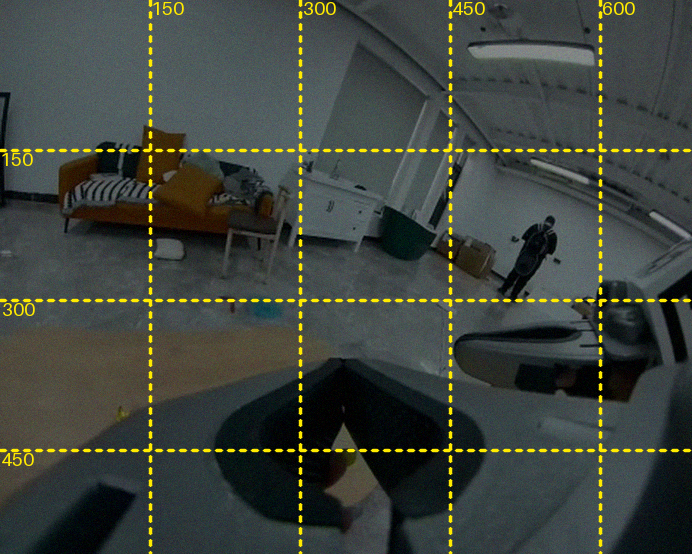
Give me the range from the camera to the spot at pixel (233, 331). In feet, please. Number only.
1.9

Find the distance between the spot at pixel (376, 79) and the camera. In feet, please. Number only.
7.0

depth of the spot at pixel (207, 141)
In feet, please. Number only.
5.4

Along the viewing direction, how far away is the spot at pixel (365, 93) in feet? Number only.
7.2

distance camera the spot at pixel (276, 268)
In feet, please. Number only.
5.9

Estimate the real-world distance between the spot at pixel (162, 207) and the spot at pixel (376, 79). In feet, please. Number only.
9.1

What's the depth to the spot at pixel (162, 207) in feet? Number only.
4.1

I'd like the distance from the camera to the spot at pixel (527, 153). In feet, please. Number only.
11.3

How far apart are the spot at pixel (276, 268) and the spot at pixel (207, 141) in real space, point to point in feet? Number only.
4.6

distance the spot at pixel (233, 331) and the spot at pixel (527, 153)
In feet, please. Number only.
18.7

